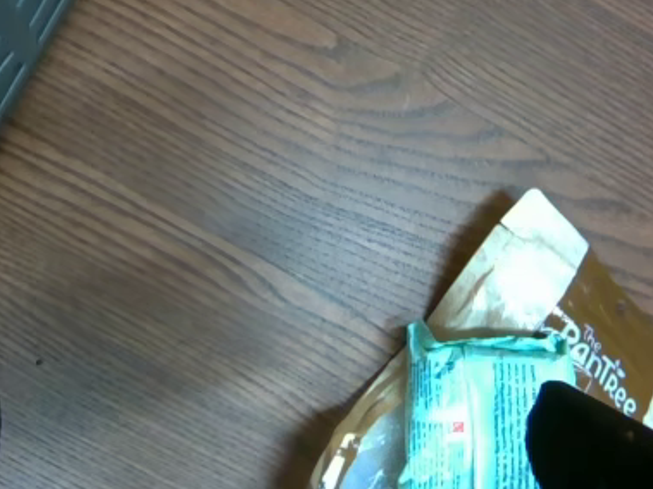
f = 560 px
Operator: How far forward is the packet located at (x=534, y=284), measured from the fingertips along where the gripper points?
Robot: roughly 15.3 centimeters
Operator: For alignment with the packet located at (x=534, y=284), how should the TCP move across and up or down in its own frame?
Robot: 13.2 centimeters to the right, 7.8 centimeters down
